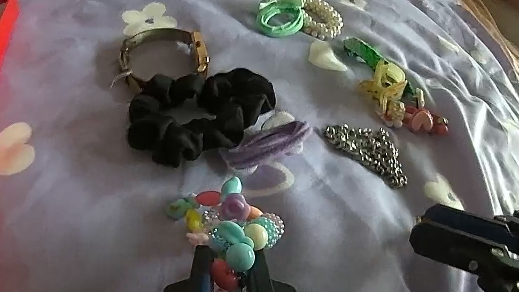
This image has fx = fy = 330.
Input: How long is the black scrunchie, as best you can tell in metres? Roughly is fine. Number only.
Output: 0.07
